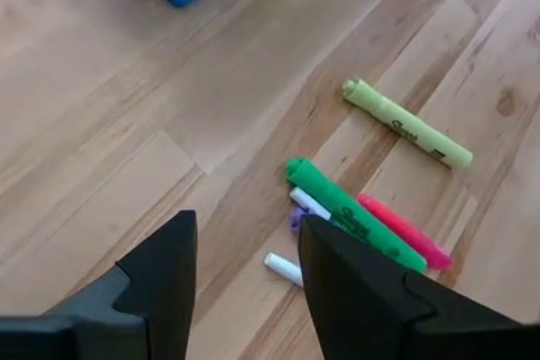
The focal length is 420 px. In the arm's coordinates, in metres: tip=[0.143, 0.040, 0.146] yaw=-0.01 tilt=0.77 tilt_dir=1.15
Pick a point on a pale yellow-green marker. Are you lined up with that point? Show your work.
Pale yellow-green marker: pixel (439, 145)
Spot straight below the gripper: (142, 278)
Error right in the image ≈ 0.225 m
Error up in the image ≈ 0.103 m
Image right, in the arm's axes = (cos(yaw), sin(yaw)) = (cos(-0.01), sin(-0.01)) = (1.000, -0.010)
Image up, in the arm's axes = (-sin(yaw), cos(yaw)) = (0.010, 1.000)
Move = error right · image right + error up · image up = 0.225 · (1.000, -0.010) + 0.103 · (0.010, 1.000) = (0.226, 0.101) m
Goal = tip + move = (0.143, 0.040) + (0.226, 0.101) = (0.369, 0.141) m
Length of the move = √(0.226² + 0.101²) = 0.248 m
Lined up (within 0.02 m)? 0.248 ≥ 0.02, so no
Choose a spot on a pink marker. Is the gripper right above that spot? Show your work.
Pink marker: pixel (419, 241)
Spot straight below the gripper: (142, 278)
Error right in the image ≈ 0.200 m
Error up in the image ≈ 0.029 m
Image right, in the arm's axes = (cos(yaw), sin(yaw)) = (cos(-0.01), sin(-0.01)) = (1.000, -0.010)
Image up, in the arm's axes = (-sin(yaw), cos(yaw)) = (0.010, 1.000)
Move = error right · image right + error up · image up = 0.200 · (1.000, -0.010) + 0.029 · (0.010, 1.000) = (0.200, 0.027) m
Goal = tip + move = (0.143, 0.040) + (0.200, 0.027) = (0.343, 0.067) m
Length of the move = √(0.200² + 0.027²) = 0.202 m
Lined up (within 0.02 m)? 0.202 ≥ 0.02, so no
